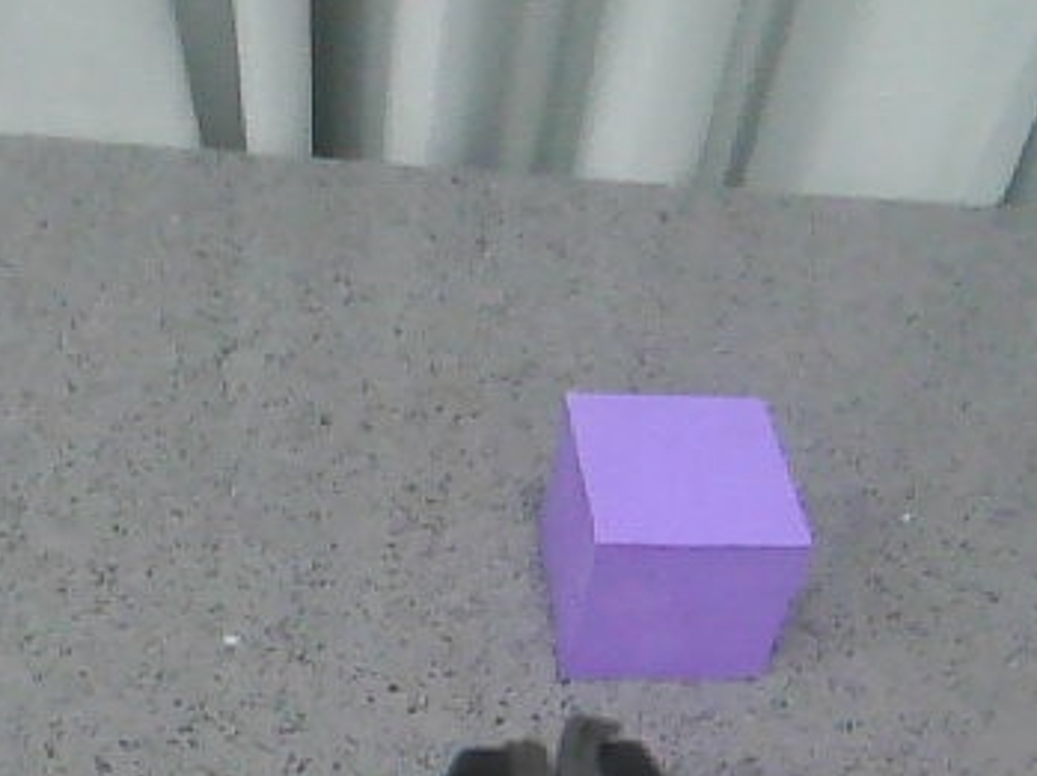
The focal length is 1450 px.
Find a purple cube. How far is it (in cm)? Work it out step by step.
Position in the image: (675, 536)
Edges: (675, 396), (675, 676)
Size in pixels = 676 - 396 = 280 px
Real size: about 8.1 cm
Distance = focal length * real size / size in pixels = 1450 * 8.1 / 280 = 41.9 cm
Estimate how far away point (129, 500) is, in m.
0.449
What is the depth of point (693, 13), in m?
0.574
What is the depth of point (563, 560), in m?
0.422
